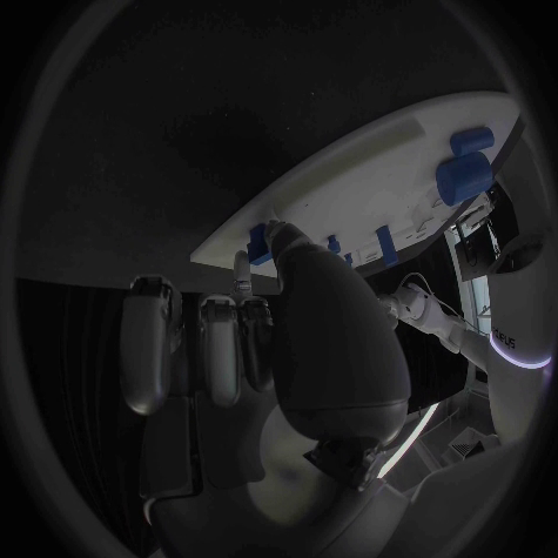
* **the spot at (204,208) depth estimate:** 110 mm.
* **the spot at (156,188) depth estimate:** 78 mm.
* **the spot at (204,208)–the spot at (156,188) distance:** 39 mm.
